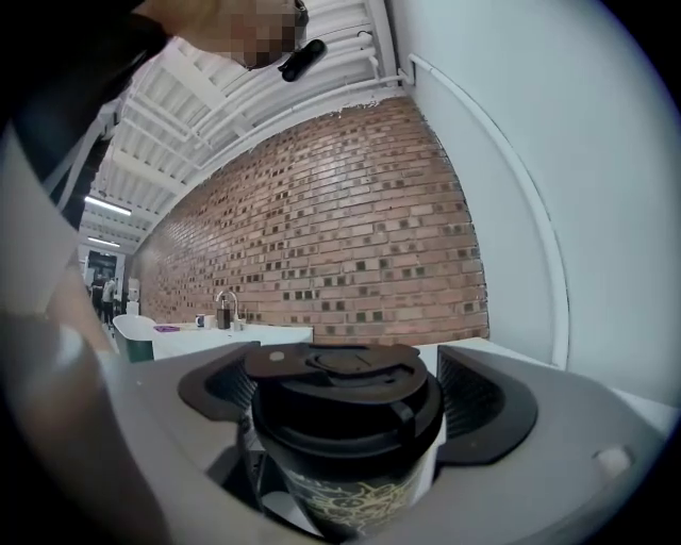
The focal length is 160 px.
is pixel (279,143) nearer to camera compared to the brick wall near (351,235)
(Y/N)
N.
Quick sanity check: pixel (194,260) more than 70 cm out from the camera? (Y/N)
Y.
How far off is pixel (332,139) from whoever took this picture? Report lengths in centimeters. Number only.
98
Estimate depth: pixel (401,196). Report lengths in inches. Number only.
30
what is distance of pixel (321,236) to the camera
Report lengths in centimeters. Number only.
86
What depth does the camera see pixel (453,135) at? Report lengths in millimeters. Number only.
579
